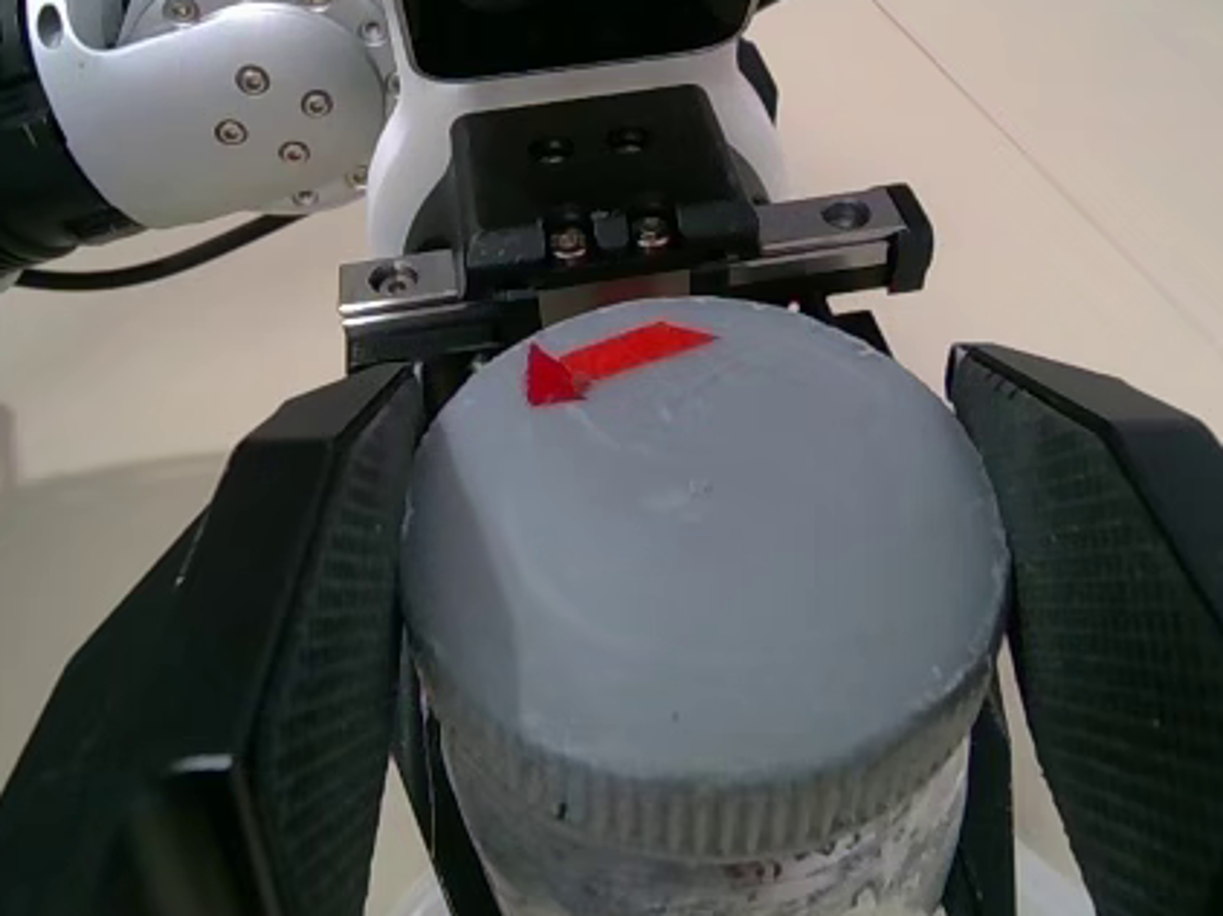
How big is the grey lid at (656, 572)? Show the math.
Real size ~ 4.6 cm
Opposite edges: (407, 550), (1004, 604)
Apparent size = sqrt((1004 - 407)**2 + (604 - 550)**2) = 599 px
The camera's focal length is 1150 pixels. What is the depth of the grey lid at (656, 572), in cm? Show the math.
Distance from the camera = focal length * real size / apparent size = 1150 * 4.6 / 599 = 8.8 cm
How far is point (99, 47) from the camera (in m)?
0.210
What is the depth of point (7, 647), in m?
0.297
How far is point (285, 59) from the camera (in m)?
0.209
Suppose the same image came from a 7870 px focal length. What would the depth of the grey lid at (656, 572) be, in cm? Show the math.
Distance from the camera = focal length * real size / apparent size = 7870 * 4.6 / 599 = 60.4 cm
